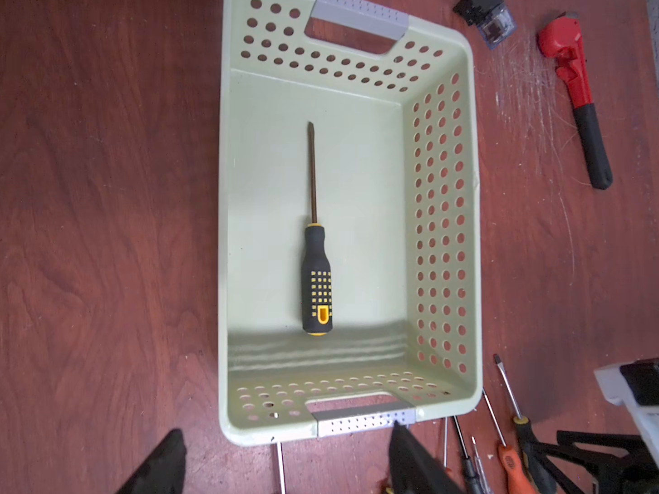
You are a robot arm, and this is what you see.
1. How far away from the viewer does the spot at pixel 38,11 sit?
0.224 m
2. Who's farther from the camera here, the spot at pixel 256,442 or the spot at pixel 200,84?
The spot at pixel 200,84
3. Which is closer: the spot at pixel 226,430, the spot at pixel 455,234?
The spot at pixel 226,430
